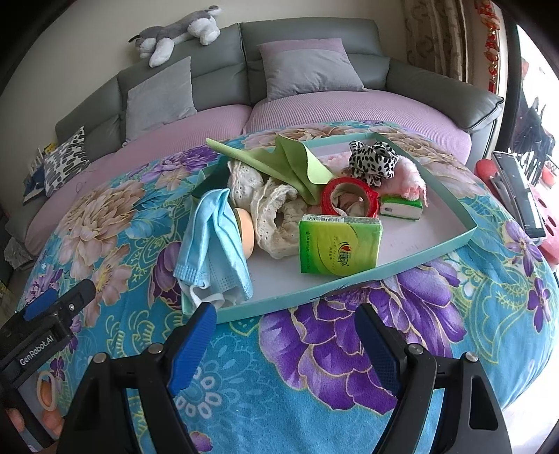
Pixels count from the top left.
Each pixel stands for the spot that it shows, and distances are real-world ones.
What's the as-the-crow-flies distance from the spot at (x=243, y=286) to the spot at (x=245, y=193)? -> 86 millimetres
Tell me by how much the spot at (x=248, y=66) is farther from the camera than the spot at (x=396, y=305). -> 622 millimetres
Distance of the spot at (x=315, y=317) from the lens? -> 163 millimetres
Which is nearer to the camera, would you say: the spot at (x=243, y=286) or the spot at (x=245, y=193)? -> the spot at (x=243, y=286)
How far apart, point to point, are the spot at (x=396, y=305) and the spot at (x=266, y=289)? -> 113 millimetres
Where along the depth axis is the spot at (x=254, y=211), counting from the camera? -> 185 millimetres
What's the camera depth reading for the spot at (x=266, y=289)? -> 186 millimetres
